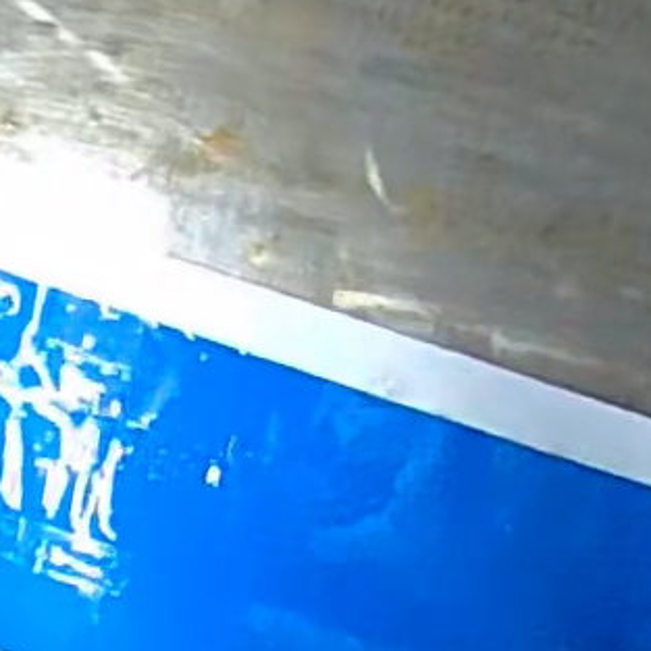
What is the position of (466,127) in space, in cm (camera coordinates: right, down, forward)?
(6.1, -8.5, 53.6)

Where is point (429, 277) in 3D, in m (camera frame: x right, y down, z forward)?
(0.044, -0.021, 0.534)

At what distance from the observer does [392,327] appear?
0.53m

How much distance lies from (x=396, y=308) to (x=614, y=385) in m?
0.10

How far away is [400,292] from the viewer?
1.745ft

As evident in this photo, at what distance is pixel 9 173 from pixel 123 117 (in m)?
0.05

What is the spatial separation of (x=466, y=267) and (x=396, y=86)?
83 mm

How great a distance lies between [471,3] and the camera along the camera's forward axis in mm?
533

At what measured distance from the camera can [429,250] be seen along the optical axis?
53.5 centimetres

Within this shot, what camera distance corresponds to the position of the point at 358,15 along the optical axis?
52.4cm

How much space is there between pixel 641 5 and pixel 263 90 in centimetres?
16.9

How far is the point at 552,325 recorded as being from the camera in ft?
1.76

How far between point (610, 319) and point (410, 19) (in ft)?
0.51

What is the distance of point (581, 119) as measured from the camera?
54.1cm

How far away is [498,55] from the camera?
0.54m

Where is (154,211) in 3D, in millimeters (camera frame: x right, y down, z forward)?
(-71, -48, 520)

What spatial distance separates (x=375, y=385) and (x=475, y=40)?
155 mm

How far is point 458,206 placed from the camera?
536 millimetres
